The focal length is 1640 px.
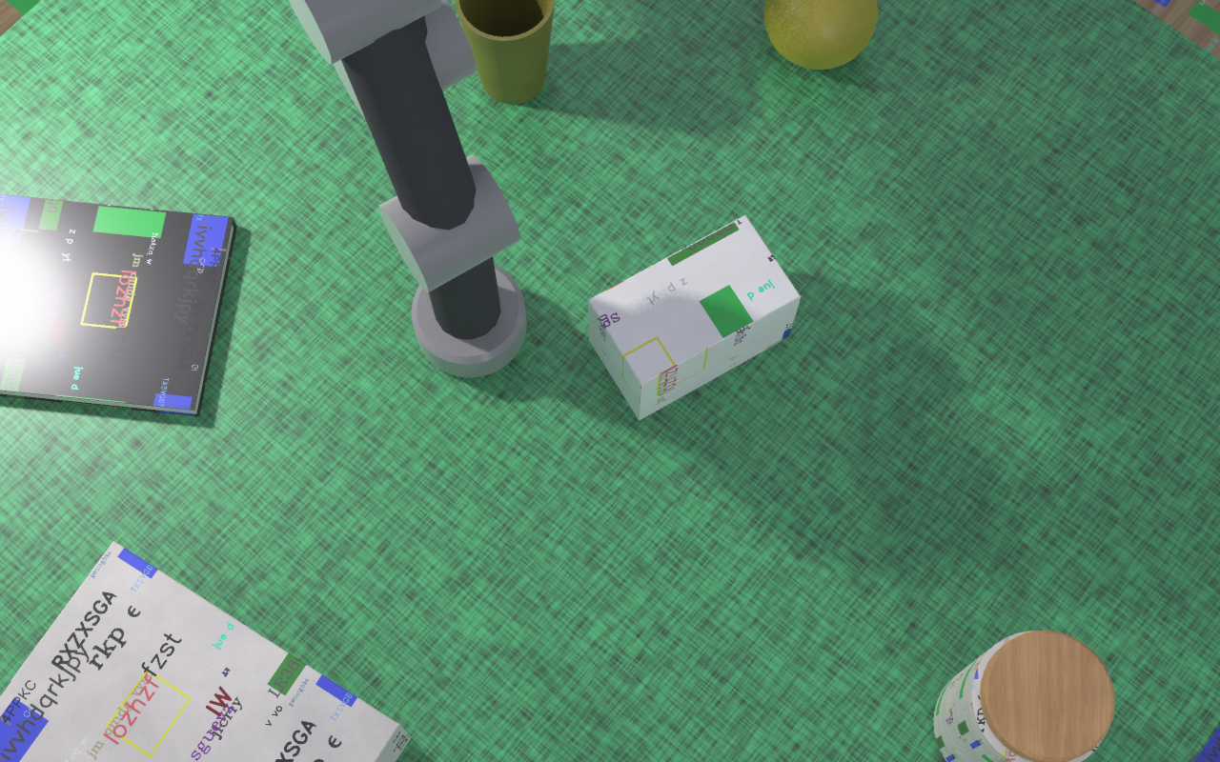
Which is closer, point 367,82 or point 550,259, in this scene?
point 367,82

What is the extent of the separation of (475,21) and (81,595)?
1.542ft

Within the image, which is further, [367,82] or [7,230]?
[7,230]

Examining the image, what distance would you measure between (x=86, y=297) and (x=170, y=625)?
25.6 centimetres

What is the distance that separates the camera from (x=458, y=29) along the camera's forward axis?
87.1cm

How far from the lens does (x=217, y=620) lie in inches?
39.53

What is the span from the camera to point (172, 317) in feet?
3.67

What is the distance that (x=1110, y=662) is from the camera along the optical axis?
1059 millimetres

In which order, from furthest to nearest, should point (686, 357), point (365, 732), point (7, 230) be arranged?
1. point (7, 230)
2. point (686, 357)
3. point (365, 732)

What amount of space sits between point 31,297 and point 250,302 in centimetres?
14.7

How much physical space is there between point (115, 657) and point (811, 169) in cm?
57.7

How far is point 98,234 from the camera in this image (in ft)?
3.74

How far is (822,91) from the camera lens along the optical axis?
119.6cm

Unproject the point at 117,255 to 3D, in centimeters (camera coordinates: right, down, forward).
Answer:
(-34.1, -8.7, 113.5)

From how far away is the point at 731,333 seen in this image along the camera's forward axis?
1.05 meters

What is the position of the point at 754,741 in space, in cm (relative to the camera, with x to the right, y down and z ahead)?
(9.2, 23.0, 104.2)

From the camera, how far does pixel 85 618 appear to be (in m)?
1.00
